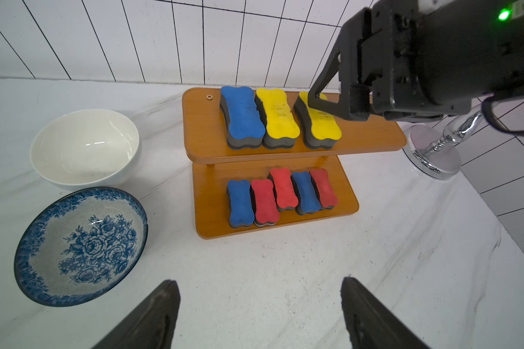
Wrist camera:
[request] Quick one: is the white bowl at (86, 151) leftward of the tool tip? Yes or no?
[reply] yes
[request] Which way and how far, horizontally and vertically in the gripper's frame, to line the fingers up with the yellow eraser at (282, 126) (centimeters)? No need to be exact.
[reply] right 3 centimeters; up 4 centimeters
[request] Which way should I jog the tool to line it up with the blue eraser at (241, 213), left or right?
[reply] left
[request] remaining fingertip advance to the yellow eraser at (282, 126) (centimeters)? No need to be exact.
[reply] roughly 14 centimeters
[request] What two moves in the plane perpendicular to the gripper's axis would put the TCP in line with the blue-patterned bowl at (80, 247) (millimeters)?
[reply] left 216 millimeters; down 97 millimeters
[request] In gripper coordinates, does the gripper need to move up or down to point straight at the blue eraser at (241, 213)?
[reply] down
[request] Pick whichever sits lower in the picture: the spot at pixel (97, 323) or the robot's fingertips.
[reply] the spot at pixel (97, 323)
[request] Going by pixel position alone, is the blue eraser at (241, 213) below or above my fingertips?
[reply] above
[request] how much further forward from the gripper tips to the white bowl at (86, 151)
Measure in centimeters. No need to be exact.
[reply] roughly 22 centimeters
